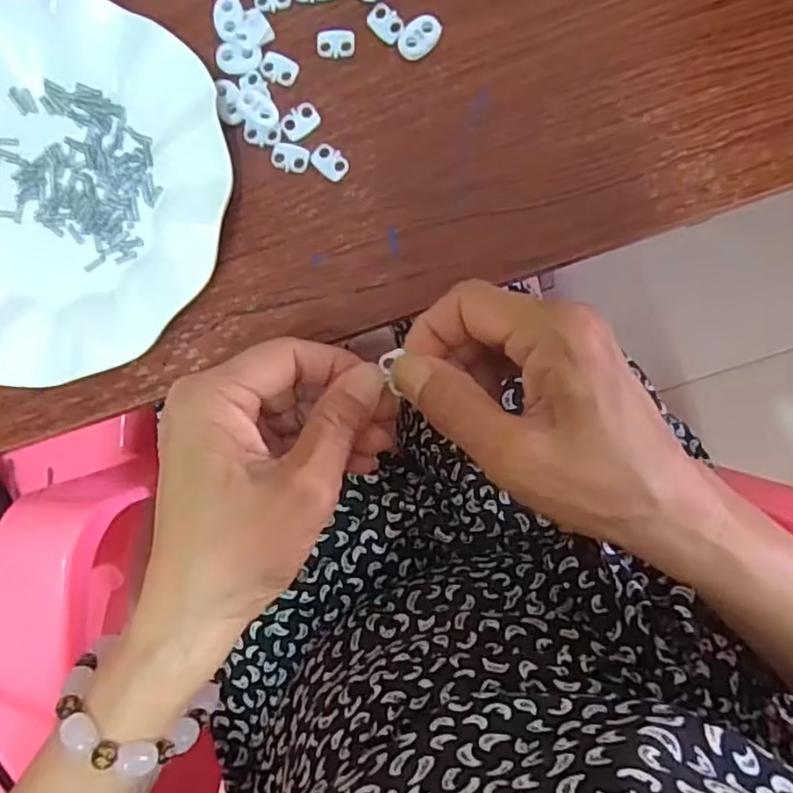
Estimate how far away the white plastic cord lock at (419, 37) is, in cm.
30.9
